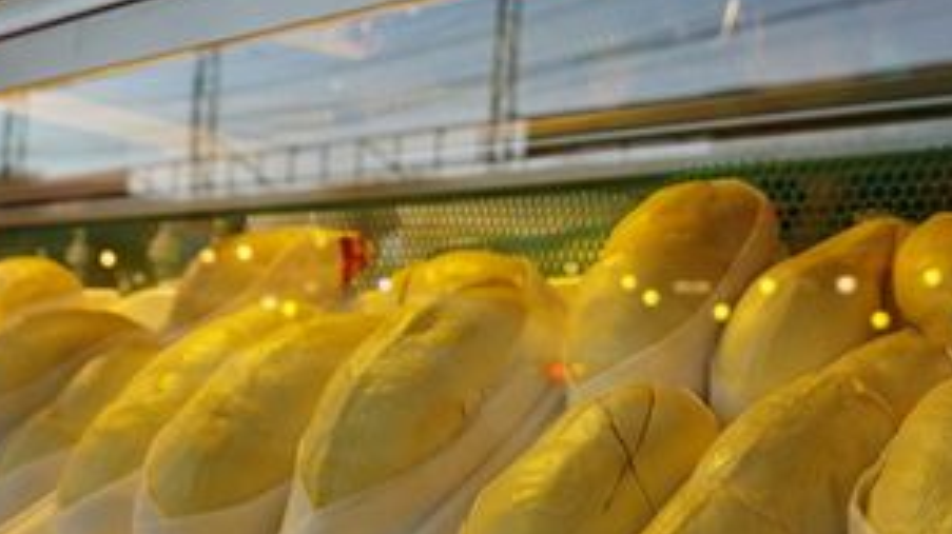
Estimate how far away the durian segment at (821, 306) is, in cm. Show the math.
Edge pixels: (908, 223), (721, 418)
Real span ≈ 16.0 cm
Apparent span = √((908 − 721)² + (418 − 223)²) = 270 px
Focal length ≈ 1220 px
Depth = focal length × real span ÷ apparent span = 1220 × 16.0 ÷ 270 = 72.3 cm
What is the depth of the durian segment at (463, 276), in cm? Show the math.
Edge pixels: (390, 289), (539, 270)
Real span ≈ 11.3 cm
Apparent span = √((539 − 390)² + (289 − 270)²) = 150 px
Depth = focal length × real span ÷ apparent span = 1220 × 11.3 ÷ 150 = 91.9 cm
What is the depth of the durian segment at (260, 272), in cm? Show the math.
Edge pixels: (176, 288), (351, 255)
Real span ≈ 17.2 cm
Apparent span = √((351 − 176)² + (288 − 255)²) = 178 px
Depth = focal length × real span ÷ apparent span = 1220 × 17.2 ÷ 178 = 117.9 cm
